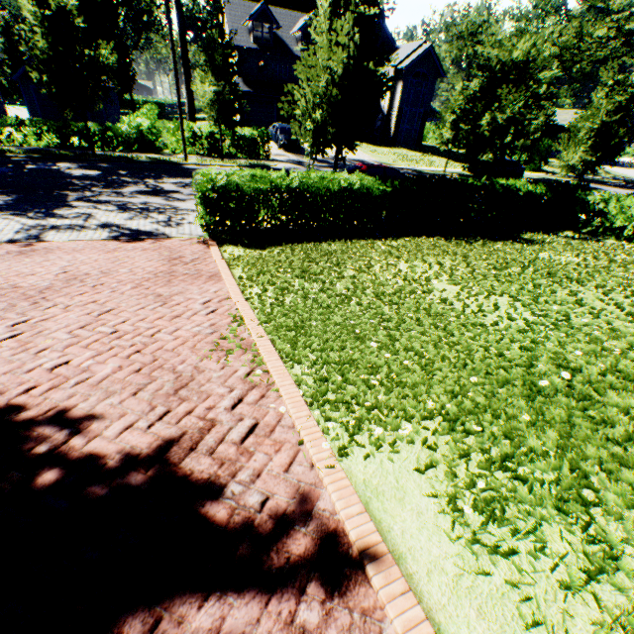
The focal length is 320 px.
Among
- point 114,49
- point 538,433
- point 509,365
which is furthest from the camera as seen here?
point 114,49

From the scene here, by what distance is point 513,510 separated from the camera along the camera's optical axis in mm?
2281

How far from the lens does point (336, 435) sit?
289 centimetres

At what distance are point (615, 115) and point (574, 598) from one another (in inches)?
842

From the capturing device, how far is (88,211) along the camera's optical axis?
10.1 metres

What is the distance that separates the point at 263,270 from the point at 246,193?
3.81 meters

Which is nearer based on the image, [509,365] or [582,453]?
[582,453]

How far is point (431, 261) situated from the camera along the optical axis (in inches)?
323

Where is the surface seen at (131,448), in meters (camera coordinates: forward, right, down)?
(2.72, -1.59, 1.12)

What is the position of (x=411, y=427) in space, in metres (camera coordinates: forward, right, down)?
(2.97, 0.89, 1.03)

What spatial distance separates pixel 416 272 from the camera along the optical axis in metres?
7.03

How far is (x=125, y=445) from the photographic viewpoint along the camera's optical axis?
2738mm

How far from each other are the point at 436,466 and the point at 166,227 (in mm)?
9787

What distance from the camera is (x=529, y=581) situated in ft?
6.15

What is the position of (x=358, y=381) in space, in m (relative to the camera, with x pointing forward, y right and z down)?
(3.53, 0.46, 0.72)

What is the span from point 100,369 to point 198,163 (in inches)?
743

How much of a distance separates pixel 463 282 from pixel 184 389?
5.79m

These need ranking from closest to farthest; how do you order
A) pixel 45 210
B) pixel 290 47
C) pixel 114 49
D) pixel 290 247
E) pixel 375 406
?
pixel 375 406
pixel 290 247
pixel 45 210
pixel 290 47
pixel 114 49

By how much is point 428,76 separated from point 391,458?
4133 cm

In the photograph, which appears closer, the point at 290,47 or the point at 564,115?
the point at 290,47

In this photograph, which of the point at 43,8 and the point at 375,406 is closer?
the point at 375,406

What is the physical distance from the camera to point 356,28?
9.35 m

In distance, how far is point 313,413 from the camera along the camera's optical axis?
320 cm
